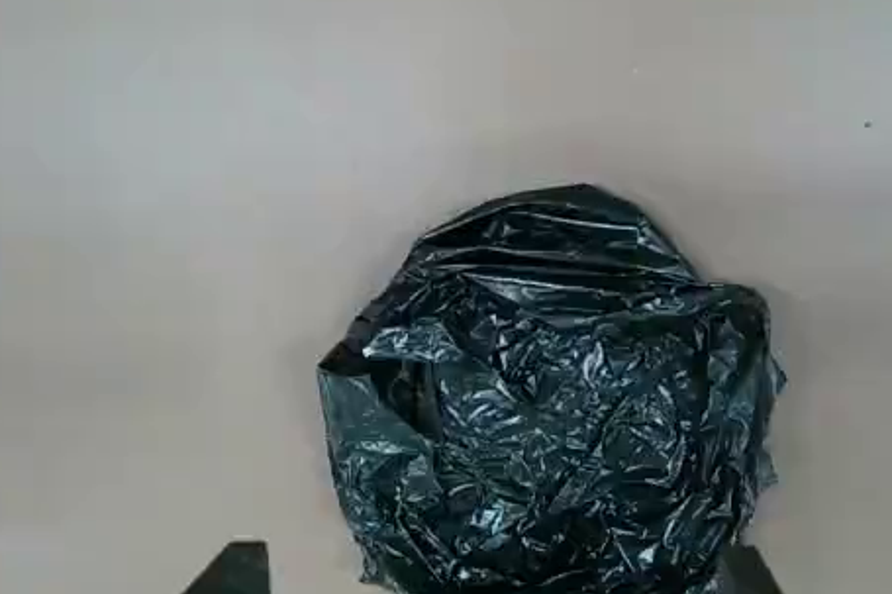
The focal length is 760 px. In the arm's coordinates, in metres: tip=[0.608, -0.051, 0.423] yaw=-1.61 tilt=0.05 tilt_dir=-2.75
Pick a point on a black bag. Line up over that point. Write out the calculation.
Black bag: at (549, 402)
Going straight down, the gripper lands at: (525, 291)
Offset right in the picture ~ 0.017 m
Offset up in the picture ~ -0.088 m
Picture right, in the arm's axes = (cos(yaw), sin(yaw)) = (cos(-1.61), sin(-1.61)) = (-0.039, -0.999)
Picture up, in the arm's axes = (-sin(yaw), cos(yaw)) = (0.999, -0.039)
Move = offset right * picture right + offset up * picture up = 0.017 * (-0.039, -0.999) + (-0.088) * (0.999, -0.039) = (-0.089, -0.014) m
Goal = tip + move = (0.608, -0.051) + (-0.089, -0.014) = (0.519, -0.065) m
Distance to move = sqrt((-0.089)**2 + (-0.014)**2) = 0.090 m
Lined up before the move (within 0.02 m)? 0.090 >= 0.02, so no
